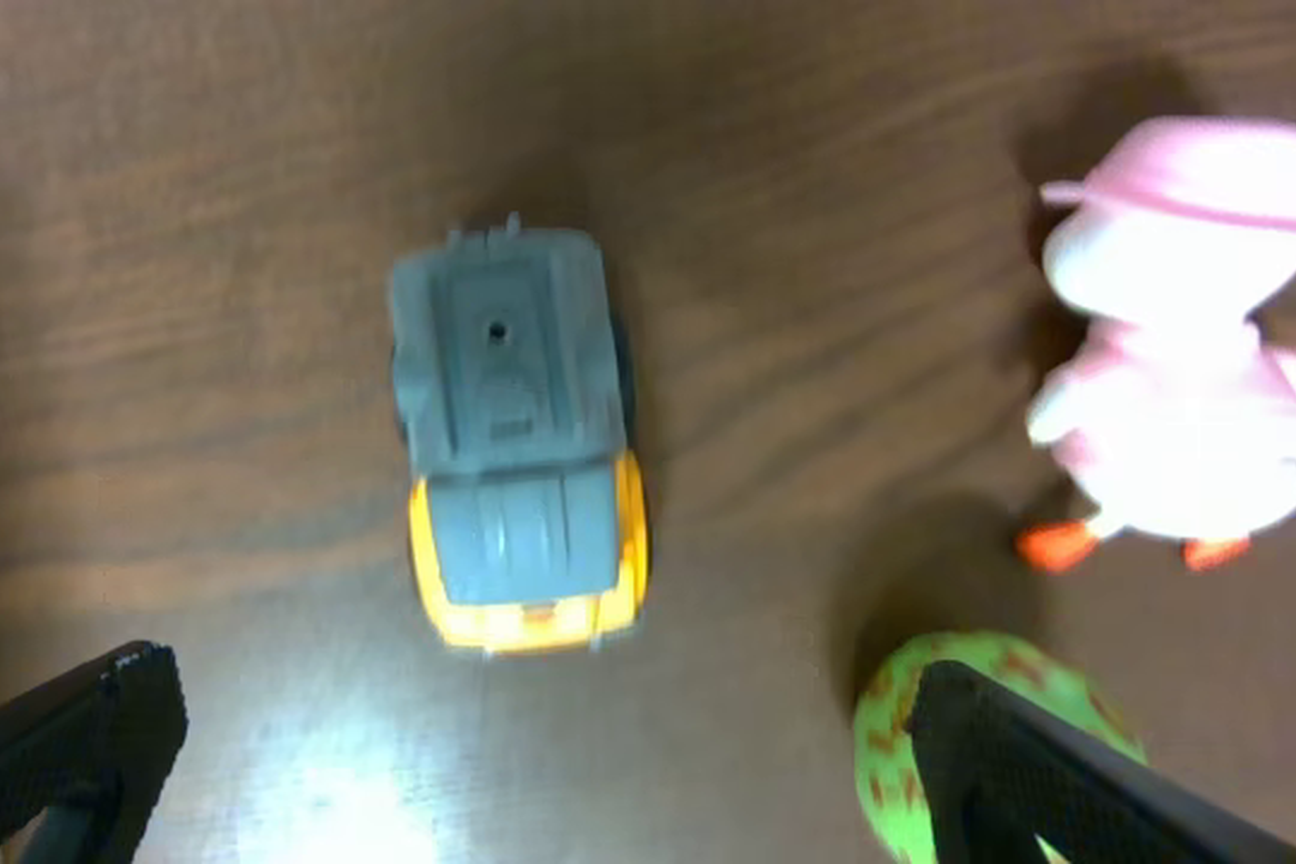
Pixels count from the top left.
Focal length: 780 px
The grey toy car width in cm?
4.9 centimetres

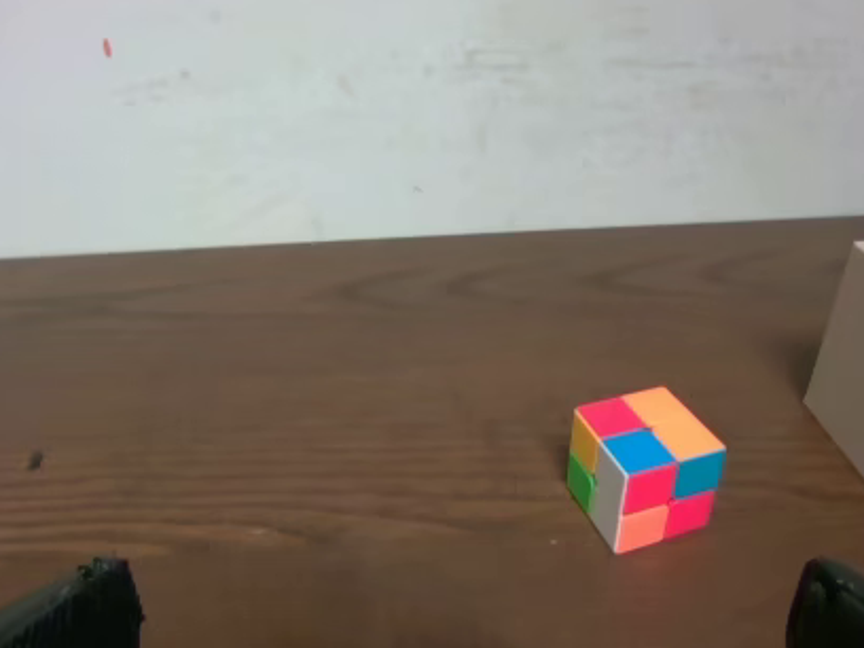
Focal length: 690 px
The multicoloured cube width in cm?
7.3 centimetres

